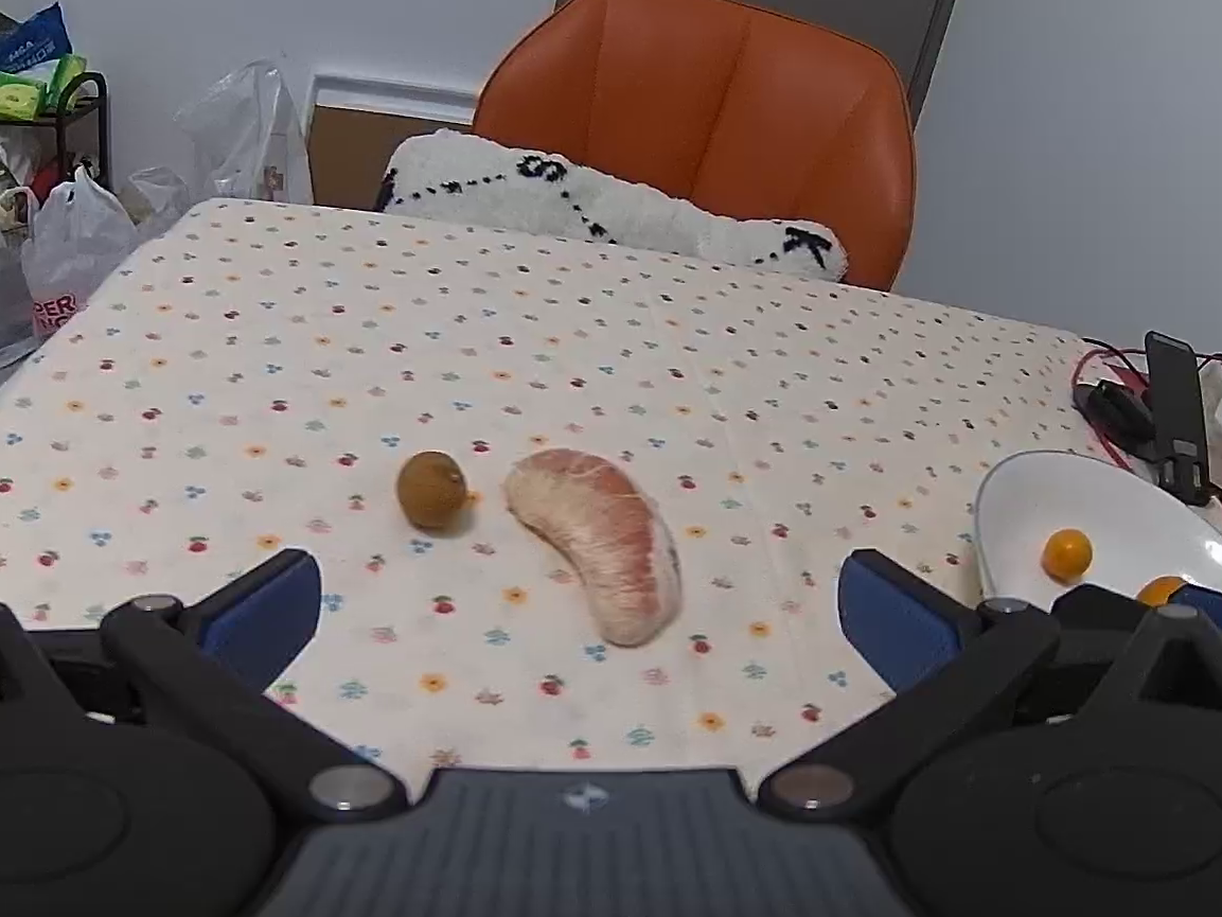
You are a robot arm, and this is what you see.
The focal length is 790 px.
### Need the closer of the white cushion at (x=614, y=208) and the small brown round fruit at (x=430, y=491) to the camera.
The small brown round fruit.

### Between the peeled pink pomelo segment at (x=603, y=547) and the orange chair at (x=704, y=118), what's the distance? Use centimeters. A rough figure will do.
67 cm.

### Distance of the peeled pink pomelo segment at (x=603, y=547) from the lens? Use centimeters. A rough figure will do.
27 cm.

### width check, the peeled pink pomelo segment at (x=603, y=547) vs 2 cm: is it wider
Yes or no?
Yes.

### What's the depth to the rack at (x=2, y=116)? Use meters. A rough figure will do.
1.26 m.

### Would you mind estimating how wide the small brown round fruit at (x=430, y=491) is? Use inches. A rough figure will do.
1 in.

